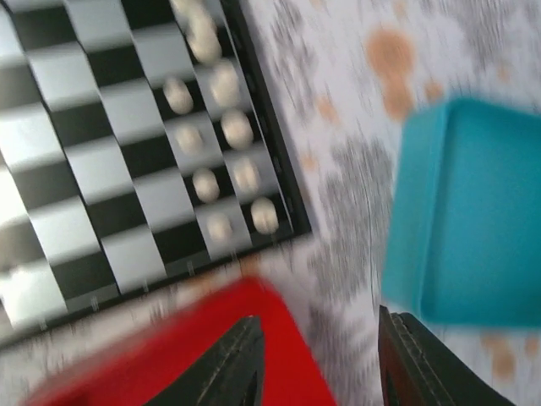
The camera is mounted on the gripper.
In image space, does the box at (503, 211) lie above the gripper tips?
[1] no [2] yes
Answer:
2
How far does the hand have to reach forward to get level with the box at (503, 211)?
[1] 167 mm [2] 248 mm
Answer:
2
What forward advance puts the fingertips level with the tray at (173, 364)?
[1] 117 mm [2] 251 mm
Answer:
1
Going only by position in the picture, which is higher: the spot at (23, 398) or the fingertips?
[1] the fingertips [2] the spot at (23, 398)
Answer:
1
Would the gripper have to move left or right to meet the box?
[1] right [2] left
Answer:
1
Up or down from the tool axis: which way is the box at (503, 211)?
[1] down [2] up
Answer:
1
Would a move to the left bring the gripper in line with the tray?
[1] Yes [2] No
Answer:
1
